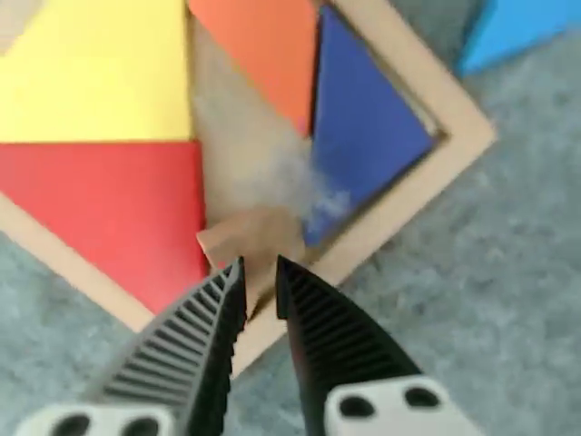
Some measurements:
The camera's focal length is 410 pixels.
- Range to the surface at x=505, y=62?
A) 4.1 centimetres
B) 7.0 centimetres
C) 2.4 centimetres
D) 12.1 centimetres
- D
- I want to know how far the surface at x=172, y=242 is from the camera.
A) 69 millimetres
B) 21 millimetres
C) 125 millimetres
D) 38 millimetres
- C
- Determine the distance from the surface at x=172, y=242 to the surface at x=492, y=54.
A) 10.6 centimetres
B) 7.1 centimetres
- A
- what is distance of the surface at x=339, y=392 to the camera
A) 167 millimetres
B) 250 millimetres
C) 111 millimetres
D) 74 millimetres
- D
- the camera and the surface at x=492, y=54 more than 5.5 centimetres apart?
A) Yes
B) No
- A
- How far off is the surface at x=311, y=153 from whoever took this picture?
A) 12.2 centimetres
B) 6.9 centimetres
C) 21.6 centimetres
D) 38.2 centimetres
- A
